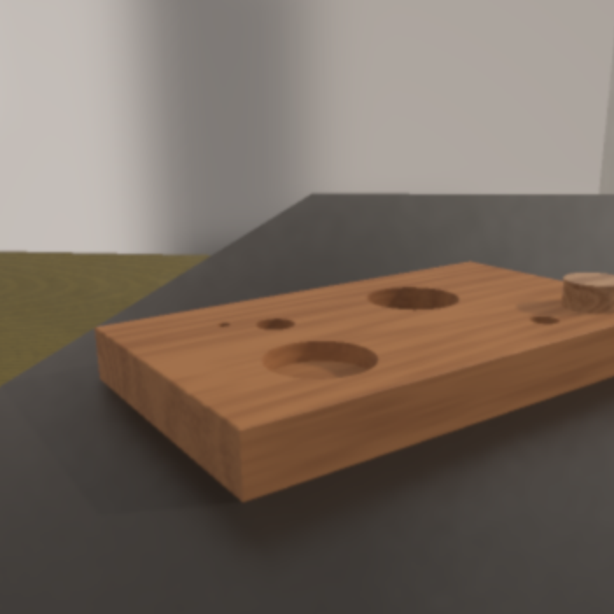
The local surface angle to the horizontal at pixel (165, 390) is 89°.
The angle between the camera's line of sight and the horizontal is 15°.
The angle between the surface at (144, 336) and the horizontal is 0°.
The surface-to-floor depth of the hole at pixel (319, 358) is 0.8 cm.
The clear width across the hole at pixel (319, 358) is 4.1 cm.
